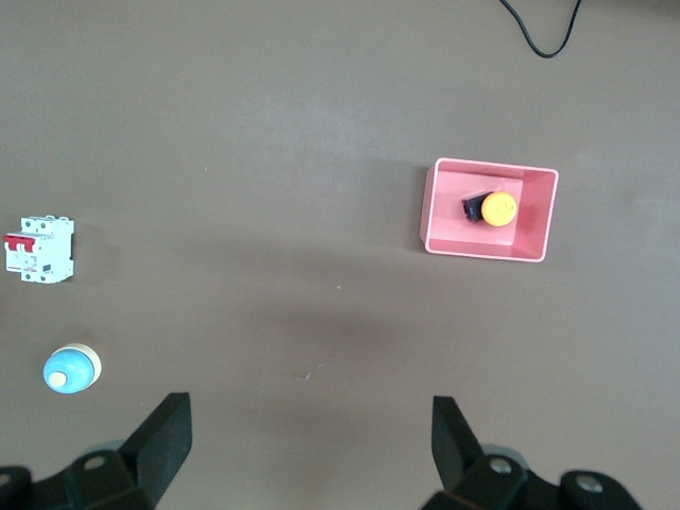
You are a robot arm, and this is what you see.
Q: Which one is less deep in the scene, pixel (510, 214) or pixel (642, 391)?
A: pixel (510, 214)
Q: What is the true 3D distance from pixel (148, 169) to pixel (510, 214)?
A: 0.44 m
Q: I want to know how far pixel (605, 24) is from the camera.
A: 0.50 m
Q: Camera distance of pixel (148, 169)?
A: 0.52 m
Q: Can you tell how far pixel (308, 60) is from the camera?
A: 0.50 m
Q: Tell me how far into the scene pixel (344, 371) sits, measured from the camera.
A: 0.57 m
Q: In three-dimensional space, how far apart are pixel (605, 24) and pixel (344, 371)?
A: 0.55 m
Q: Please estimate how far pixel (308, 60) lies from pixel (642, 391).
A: 0.65 m
